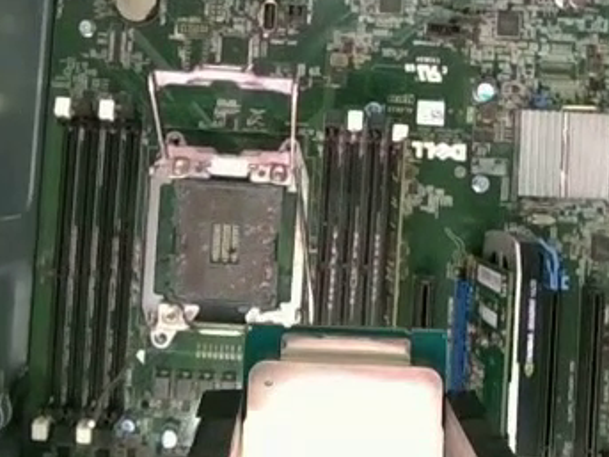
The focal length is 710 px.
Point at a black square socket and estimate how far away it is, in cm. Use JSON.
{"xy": [222, 242], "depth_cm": 33.5}
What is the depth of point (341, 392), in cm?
14.9
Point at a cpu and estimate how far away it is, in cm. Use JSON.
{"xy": [334, 440], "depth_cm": 14.9}
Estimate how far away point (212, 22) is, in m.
0.342
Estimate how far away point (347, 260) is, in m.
0.334
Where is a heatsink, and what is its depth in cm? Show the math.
Location: (563, 155)
Edge pixels: (565, 109), (565, 198)
Size in pixels = 198 − 109 = 89 px
True size ≈ 4.2 cm
Depth = focal length × true size / size in pixels = 710 × 4.2 / 89 = 33.5 cm
